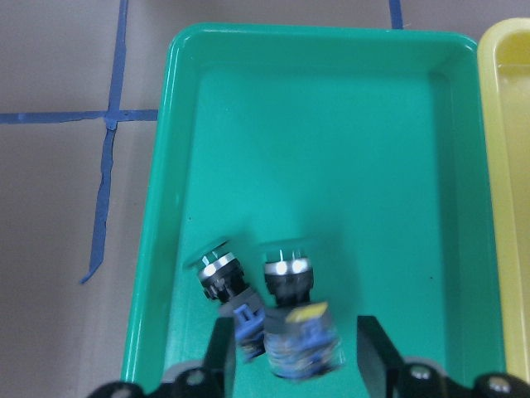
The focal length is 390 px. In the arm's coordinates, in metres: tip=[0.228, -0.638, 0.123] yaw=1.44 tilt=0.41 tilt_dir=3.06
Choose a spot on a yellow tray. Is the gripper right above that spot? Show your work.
Yellow tray: at (505, 45)
Going straight down, the gripper lands at: (291, 333)
Gap right in the picture ≈ 0.175 m
Gap up in the picture ≈ 0.207 m
Picture right, in the arm's axes = (cos(yaw), sin(yaw)) = (cos(1.44), sin(1.44)) = (0.130, 0.991)
Picture up, in the arm's axes = (-sin(yaw), cos(yaw)) = (-0.991, 0.130)
Move = gap right × picture right + gap up × picture up = 0.175 × (0.130, 0.991) + 0.207 × (-0.991, 0.130) = (-0.182, 0.200) m
New position = tip + move = (0.228, -0.638) + (-0.182, 0.200) = (0.046, -0.438) m
Distance to move = √((-0.182)² + 0.200²) = 0.270 m
Lined up (within 0.02 m)? 0.270 ≥ 0.02, so no
